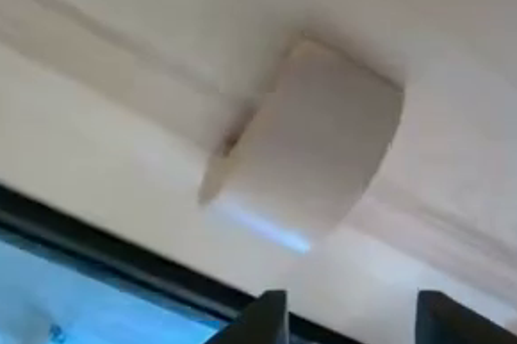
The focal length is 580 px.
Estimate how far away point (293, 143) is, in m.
0.15
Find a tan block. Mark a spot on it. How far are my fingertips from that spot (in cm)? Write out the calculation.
Where the fingertips would meet: pixel (359, 311), depth ≈ 10.9 cm
Tan block: pixel (305, 145), depth ≈ 14.7 cm
Forward = object depth - fingertip depth = 14.7 - 10.9 = 3.8 cm
Right of the fingertips ≈ -1.0 cm
Down from the fingertips ≈ -3.6 cm
Distance = √(forward² + right² + down²) = √(3.8² + (-1.0)² + (-3.6)²) = 5.3 cm
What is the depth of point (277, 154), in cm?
14.8
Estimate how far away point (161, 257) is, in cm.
22.8
